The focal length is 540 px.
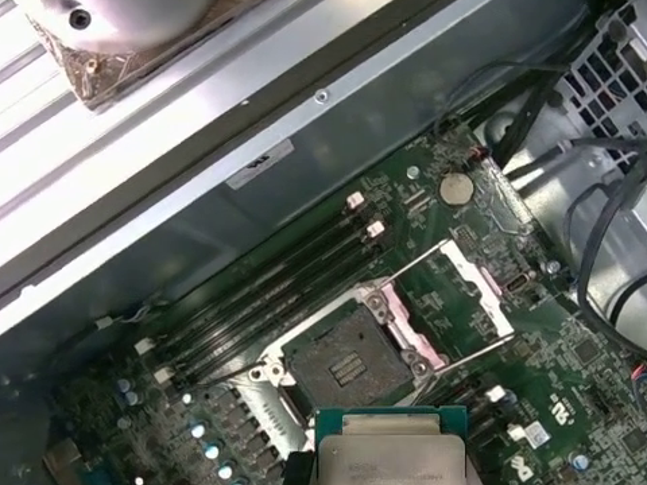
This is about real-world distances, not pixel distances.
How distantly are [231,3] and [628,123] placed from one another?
25.6 centimetres

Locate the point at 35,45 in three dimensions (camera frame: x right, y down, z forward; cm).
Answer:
(-19.5, -13.4, 38.2)

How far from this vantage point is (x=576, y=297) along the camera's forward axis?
30.5cm

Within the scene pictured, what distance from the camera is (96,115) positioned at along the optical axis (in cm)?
37.1

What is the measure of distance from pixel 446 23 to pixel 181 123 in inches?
9.07

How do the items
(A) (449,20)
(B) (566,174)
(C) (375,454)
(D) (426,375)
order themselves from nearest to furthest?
(C) (375,454)
(A) (449,20)
(D) (426,375)
(B) (566,174)

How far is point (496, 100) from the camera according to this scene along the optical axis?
337 mm

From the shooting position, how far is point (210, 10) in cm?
36.1

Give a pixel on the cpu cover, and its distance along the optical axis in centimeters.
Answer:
[477,286], 30.4 centimeters

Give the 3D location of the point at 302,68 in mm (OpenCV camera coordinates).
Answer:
(-7, -57, 179)

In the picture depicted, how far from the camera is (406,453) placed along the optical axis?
151 millimetres

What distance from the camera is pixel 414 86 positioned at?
0.797 feet

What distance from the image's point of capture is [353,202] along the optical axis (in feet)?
1.007

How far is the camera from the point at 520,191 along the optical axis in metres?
0.331

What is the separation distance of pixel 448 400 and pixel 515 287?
0.076m

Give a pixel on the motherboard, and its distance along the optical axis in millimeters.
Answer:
(568, 396), 300 millimeters

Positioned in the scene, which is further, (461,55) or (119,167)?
(119,167)

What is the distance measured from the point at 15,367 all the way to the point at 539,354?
0.276 meters

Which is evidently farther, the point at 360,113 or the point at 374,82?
the point at 360,113
